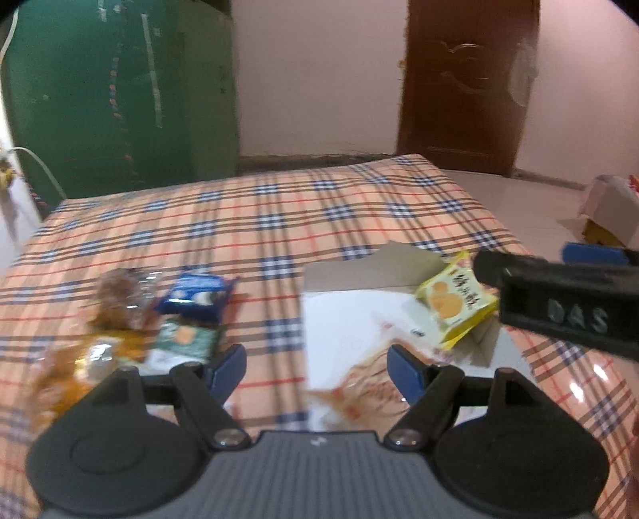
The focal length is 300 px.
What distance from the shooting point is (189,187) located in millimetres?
502

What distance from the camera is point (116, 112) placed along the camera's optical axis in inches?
19.92

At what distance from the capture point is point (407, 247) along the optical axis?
29.4cm

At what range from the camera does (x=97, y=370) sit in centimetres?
18.1

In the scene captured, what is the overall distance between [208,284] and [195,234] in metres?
0.14

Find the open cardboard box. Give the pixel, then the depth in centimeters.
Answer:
(343, 318), 28.4 centimeters

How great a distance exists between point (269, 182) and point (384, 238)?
241 millimetres

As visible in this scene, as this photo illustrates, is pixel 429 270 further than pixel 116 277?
Yes

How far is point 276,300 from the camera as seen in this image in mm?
304

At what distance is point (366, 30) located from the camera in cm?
104.7

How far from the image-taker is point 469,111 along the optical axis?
1375mm

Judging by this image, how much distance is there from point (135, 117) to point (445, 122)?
155.1 cm

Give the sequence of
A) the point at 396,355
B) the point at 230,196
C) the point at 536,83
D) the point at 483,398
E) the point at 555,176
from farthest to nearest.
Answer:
1. the point at 555,176
2. the point at 536,83
3. the point at 230,196
4. the point at 396,355
5. the point at 483,398

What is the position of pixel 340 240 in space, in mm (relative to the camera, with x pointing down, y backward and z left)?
(-49, -376, -27)

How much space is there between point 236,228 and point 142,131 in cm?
44.7

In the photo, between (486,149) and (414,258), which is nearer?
(414,258)

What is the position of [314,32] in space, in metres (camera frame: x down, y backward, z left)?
(-1.149, -1.034, 0.019)

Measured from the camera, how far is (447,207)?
1.472ft
